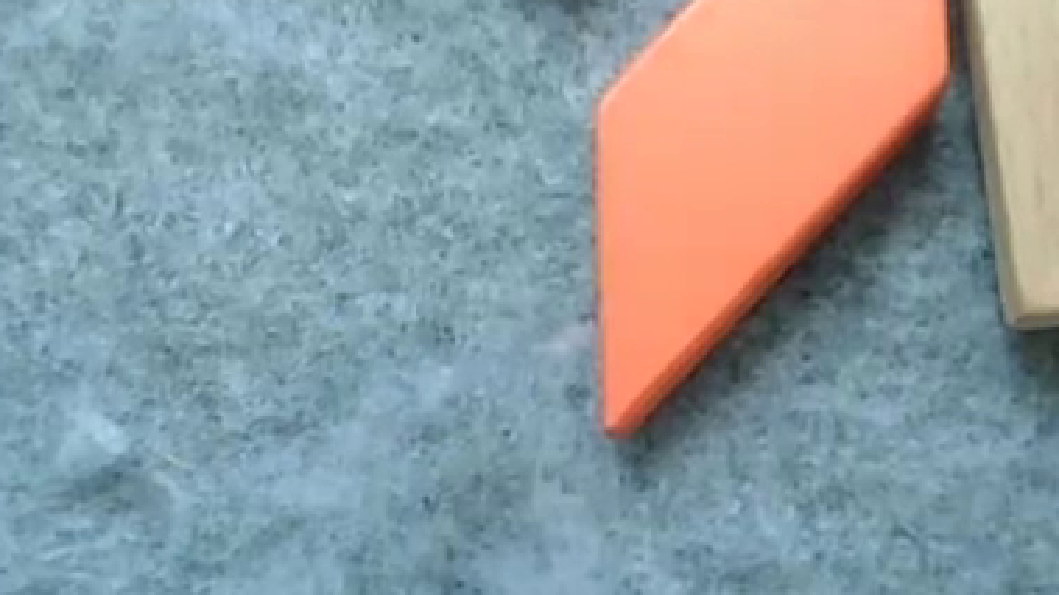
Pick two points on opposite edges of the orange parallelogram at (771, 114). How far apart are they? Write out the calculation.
Real size ≈ 2.5 cm
Endpoints: (671, 23), (855, 191)
Apparent size = √((855 − 671)² + (191 − 23)²) = 249 px
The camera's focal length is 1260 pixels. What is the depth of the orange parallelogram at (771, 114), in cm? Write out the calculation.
Distance from the camera = focal length × real size ÷ apparent size = 1260 × 2.5 ÷ 249 = 12.7 cm
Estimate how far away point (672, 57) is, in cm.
12.8
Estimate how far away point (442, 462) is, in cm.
13.9
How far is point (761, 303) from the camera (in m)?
0.135
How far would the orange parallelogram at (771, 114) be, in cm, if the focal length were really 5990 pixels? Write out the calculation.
Distance from the camera = focal length × real size ÷ apparent size = 5990 × 2.5 ÷ 249 = 60.1 cm
